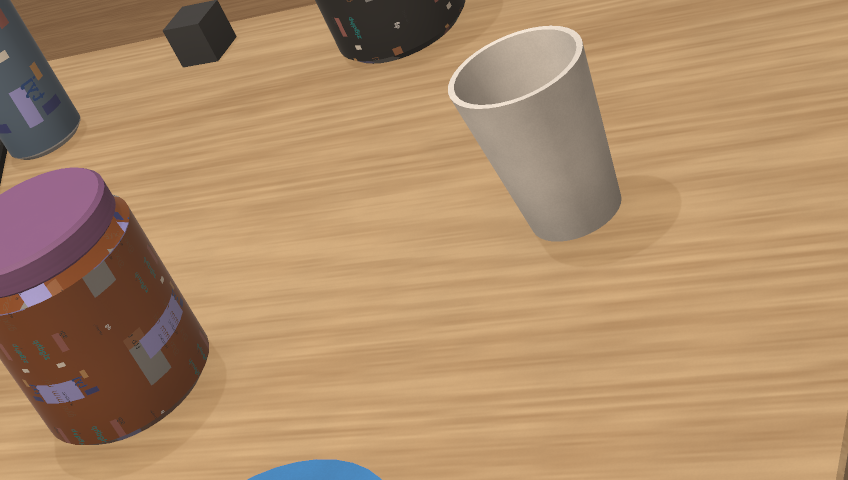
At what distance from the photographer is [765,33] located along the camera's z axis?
2.765ft

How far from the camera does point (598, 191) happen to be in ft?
2.467

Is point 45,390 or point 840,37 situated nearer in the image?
point 45,390

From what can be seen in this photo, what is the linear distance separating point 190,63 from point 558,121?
0.443 meters

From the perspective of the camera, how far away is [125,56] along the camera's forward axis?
3.818ft

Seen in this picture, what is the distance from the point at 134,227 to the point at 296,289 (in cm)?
10.0

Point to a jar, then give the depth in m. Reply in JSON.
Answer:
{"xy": [91, 311], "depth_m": 0.736}

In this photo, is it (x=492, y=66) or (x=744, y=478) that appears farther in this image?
(x=492, y=66)

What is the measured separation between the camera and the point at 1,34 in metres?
1.035

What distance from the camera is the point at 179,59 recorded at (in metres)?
1.103

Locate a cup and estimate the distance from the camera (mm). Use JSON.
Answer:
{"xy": [541, 129], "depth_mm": 721}

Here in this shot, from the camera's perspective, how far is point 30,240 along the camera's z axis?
0.732 metres

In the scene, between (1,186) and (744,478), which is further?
(1,186)

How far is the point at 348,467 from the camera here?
65.4 cm

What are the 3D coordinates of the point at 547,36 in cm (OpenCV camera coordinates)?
(5.7, -9.4, 75.6)

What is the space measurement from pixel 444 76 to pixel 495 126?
0.228 m

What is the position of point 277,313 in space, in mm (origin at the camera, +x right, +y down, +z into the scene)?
(-73, 37, 813)

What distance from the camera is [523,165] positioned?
73.5 cm

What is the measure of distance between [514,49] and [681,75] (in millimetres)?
120
